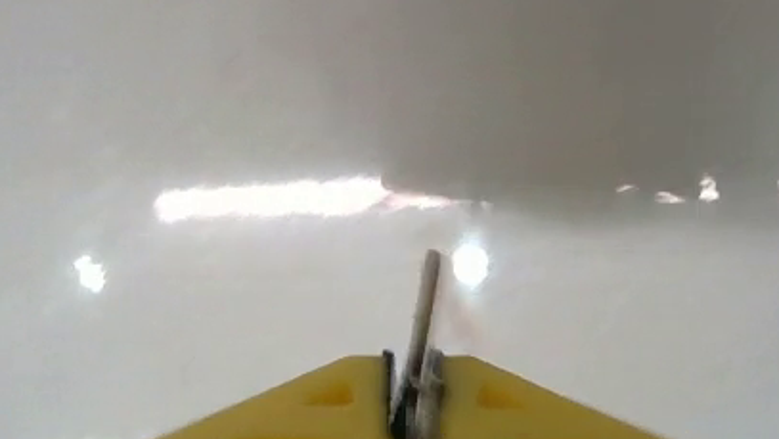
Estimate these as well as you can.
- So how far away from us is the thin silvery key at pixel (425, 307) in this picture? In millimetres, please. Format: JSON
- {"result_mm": 127}
